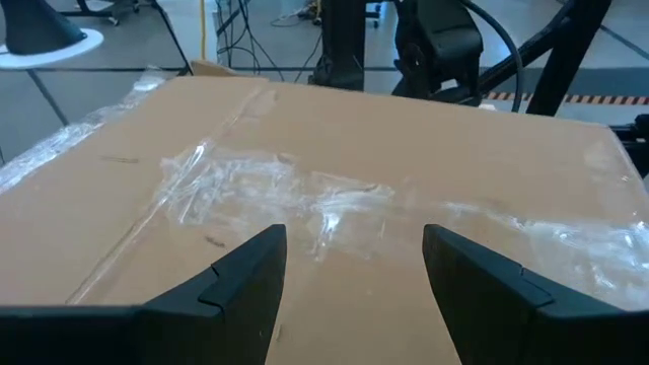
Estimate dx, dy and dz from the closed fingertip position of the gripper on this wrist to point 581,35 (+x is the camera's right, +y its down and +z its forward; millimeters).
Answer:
(352, -232, 353)

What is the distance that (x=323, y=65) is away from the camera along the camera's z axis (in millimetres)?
536

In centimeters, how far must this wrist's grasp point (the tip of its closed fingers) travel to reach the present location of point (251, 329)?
4.8

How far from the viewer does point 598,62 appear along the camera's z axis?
8.113ft

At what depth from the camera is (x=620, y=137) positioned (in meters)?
0.62

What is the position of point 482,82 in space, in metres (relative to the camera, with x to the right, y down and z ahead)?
(0.252, -0.167, 0.530)

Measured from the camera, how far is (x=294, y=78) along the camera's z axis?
239.1cm

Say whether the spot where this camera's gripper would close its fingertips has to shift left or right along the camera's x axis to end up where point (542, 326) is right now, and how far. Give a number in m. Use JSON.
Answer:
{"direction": "right", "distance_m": 0.027}

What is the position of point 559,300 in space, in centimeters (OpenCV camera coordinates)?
(4.3, 2.1, 6.0)

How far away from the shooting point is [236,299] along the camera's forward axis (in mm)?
64

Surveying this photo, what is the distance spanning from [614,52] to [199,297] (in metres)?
3.60

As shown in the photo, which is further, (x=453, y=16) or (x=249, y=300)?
(x=453, y=16)

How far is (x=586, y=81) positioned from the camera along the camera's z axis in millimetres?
2280

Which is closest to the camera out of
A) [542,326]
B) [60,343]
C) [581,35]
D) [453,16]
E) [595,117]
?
[60,343]

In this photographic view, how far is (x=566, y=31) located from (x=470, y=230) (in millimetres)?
422

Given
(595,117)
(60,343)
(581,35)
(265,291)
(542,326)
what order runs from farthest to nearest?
(595,117) > (581,35) > (265,291) > (542,326) > (60,343)

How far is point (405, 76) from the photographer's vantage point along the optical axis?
360 mm

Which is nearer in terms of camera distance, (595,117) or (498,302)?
(498,302)

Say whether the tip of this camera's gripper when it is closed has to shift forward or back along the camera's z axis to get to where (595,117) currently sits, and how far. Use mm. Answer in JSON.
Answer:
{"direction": "forward", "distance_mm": 1824}

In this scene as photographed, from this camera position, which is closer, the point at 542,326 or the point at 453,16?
the point at 542,326

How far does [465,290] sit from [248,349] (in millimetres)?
53

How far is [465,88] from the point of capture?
13.97 inches

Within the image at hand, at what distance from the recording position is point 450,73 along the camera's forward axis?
1.084 feet

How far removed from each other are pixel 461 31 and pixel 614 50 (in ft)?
10.89

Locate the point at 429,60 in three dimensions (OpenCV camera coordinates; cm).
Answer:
(9.9, -12.2, 31.7)
